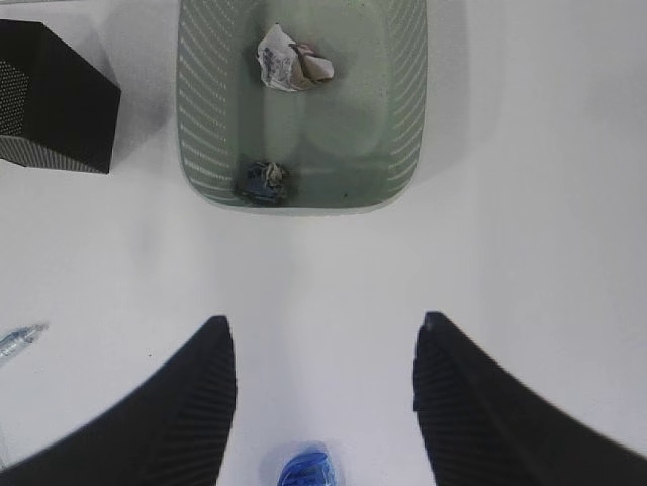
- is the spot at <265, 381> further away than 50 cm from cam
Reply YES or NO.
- NO.
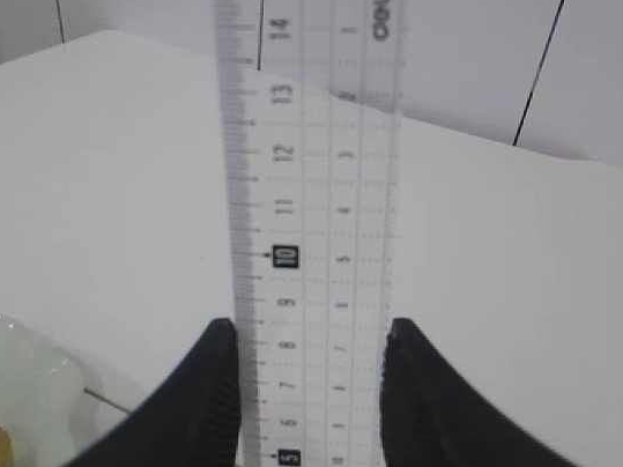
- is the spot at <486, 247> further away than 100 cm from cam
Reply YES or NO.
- NO.
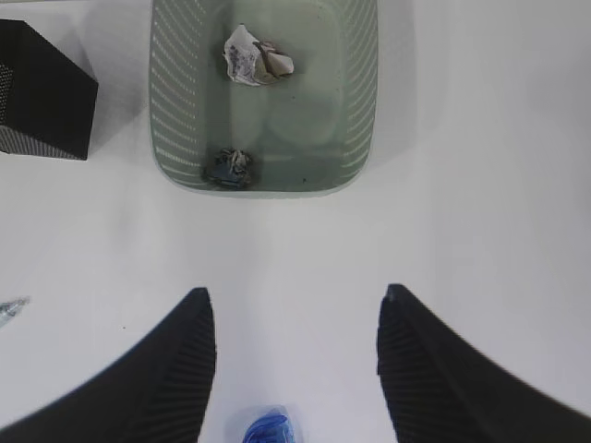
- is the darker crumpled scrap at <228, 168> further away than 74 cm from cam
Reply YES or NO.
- NO.
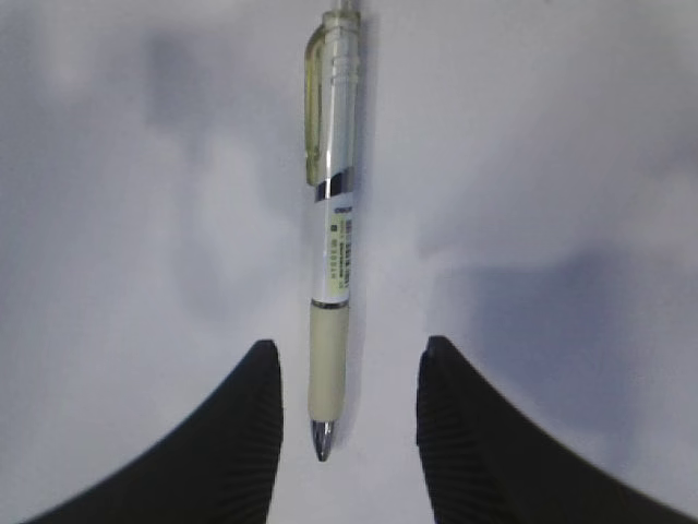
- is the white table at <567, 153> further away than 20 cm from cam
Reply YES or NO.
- NO.
